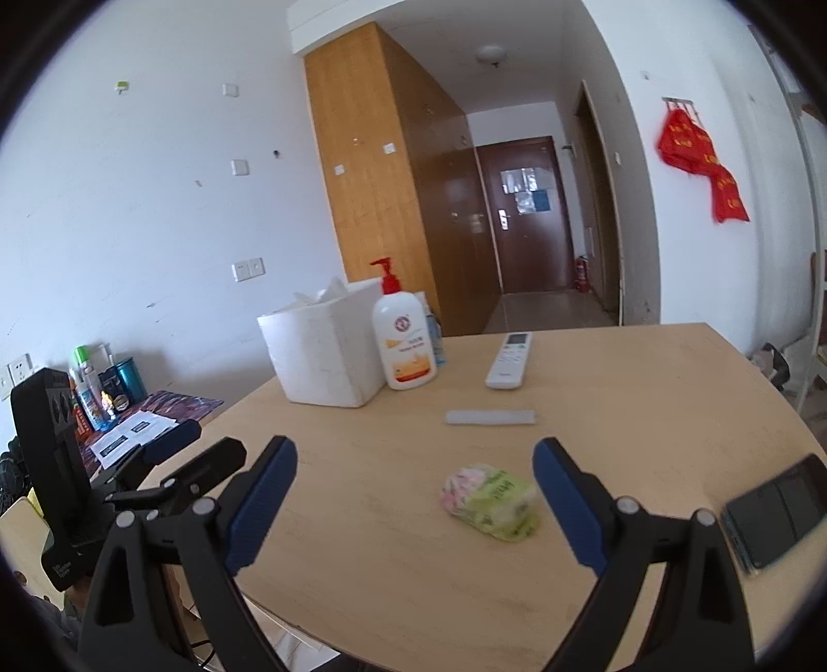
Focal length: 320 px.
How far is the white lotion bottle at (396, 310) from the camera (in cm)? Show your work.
Real size: about 19.8 cm
Edges: (385, 258), (414, 387)
Size in the image = sqrt((414 - 385)^2 + (387 - 258)^2) = 132 px
Distance = focal length * real size / size in the image = 320 * 19.8 / 132 = 48.0 cm
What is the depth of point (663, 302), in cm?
124.5
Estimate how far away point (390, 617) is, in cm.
16.0
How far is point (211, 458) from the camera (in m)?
0.132
